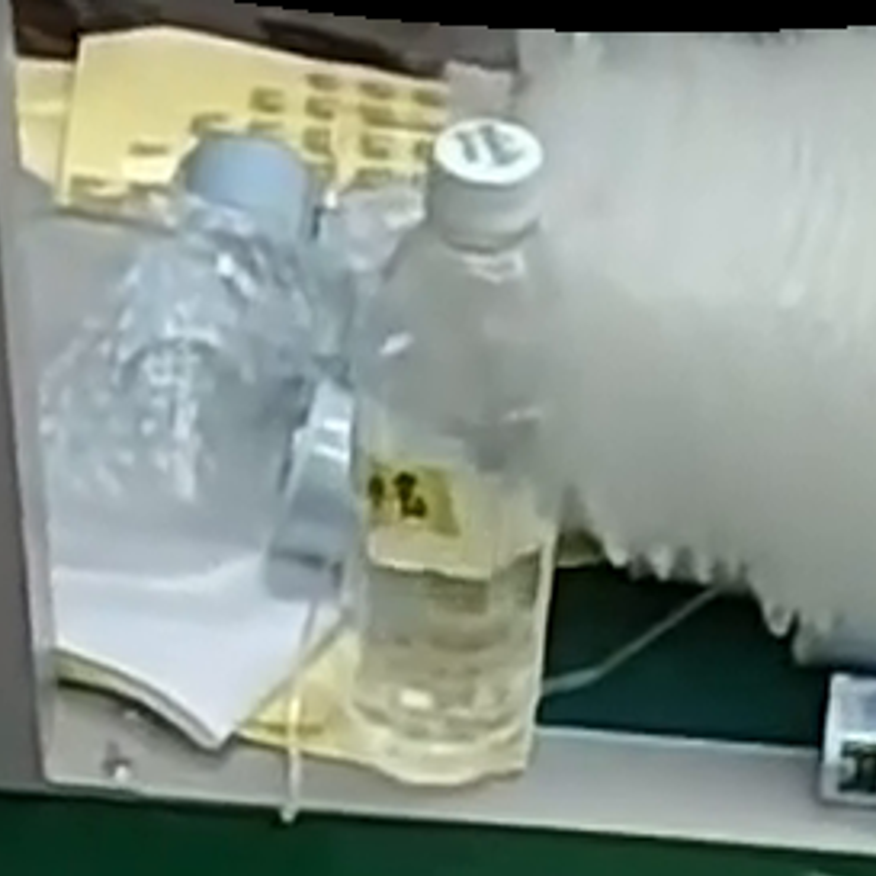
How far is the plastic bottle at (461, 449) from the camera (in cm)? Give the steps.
Edge pixels: (457, 120), (448, 783)
Real size ≈ 19.7 cm
Size in the image = sqrt((457 - 448)^2 + (783 - 120)^2) = 663 px
Focal length ≈ 2420 px
Distance = focal length * real size / size in the image = 2420 * 19.7 / 663 = 71.9 cm
